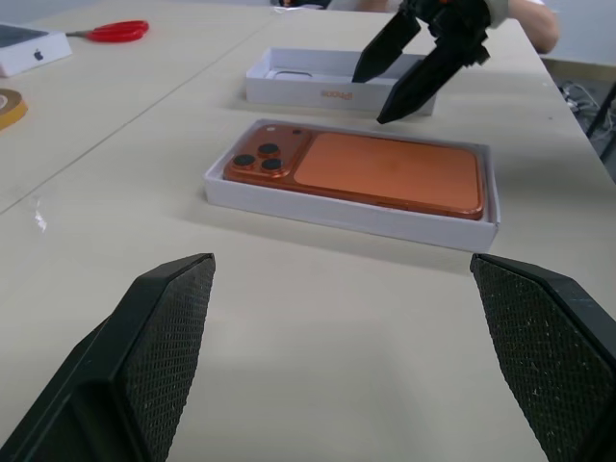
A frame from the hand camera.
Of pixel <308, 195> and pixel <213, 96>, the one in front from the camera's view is pixel <308, 195>.
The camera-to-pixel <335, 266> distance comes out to 20.4 centimeters.
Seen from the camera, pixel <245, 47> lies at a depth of 50.9 centimeters.
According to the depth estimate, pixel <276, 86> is 35.7 centimeters from the camera.
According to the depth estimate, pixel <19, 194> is 26.0 centimeters from the camera.
